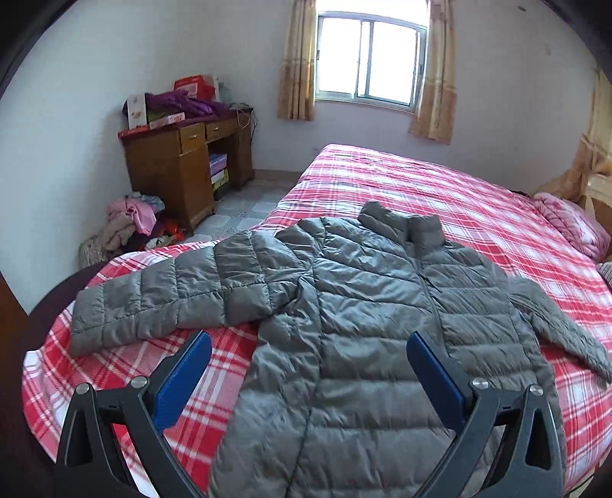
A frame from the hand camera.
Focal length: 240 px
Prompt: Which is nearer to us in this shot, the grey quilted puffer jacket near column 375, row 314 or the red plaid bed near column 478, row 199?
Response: grey quilted puffer jacket

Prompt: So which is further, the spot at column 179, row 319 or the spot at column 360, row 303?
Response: spot at column 360, row 303

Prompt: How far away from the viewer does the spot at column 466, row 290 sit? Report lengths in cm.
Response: 35.5

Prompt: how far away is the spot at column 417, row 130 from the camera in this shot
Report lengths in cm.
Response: 167.7

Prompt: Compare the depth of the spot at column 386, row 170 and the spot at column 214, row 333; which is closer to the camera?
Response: spot at column 214, row 333

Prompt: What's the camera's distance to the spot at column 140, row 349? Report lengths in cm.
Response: 24.9

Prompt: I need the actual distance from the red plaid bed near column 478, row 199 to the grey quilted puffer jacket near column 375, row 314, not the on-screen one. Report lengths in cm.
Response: 89.7

